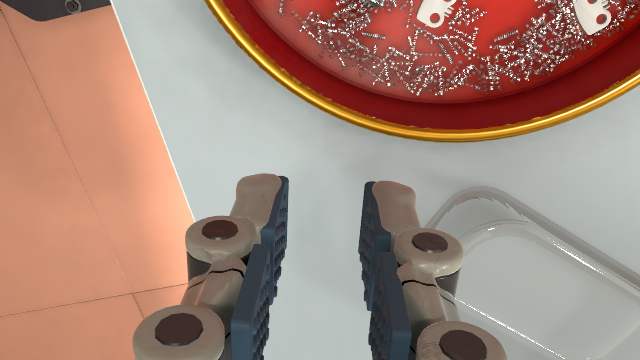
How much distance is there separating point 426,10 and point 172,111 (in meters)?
0.130

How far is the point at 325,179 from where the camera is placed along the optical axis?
292 millimetres

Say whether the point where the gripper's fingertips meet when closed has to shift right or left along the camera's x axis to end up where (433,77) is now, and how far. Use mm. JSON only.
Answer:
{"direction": "right", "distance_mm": 51}

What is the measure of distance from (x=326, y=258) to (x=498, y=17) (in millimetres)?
153

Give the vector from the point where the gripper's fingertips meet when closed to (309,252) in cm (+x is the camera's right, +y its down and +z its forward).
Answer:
(-0.7, 2.3, 17.4)

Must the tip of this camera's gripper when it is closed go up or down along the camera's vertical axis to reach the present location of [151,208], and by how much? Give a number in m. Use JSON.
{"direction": "down", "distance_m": 0.039}

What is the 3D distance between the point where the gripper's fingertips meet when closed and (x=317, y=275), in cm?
18.4

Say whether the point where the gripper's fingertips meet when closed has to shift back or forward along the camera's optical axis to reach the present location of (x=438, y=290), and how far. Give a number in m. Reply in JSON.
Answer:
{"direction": "back", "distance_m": 0.025}

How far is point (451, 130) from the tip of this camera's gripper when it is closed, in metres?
0.128

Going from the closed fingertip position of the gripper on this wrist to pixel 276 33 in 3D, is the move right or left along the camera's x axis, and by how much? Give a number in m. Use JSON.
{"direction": "left", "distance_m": 0.021}

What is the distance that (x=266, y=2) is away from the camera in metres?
0.250

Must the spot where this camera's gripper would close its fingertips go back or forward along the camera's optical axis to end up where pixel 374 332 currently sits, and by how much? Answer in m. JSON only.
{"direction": "back", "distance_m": 0.024}

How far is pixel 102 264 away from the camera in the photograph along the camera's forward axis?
1177 mm

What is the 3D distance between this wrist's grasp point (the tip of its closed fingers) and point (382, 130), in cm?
11.7

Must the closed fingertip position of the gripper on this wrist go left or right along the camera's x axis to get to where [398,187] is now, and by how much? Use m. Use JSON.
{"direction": "right", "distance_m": 0.020}

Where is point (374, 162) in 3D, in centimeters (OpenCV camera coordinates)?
(2.8, -0.9, 28.7)

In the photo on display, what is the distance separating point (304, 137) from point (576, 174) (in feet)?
0.460

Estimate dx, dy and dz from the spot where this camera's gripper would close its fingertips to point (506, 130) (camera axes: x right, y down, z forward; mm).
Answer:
(81, -39, 106)

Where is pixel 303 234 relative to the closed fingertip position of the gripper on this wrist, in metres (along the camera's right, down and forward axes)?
(-0.010, 0.012, 0.169)

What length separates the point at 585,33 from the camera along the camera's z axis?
25.2 cm
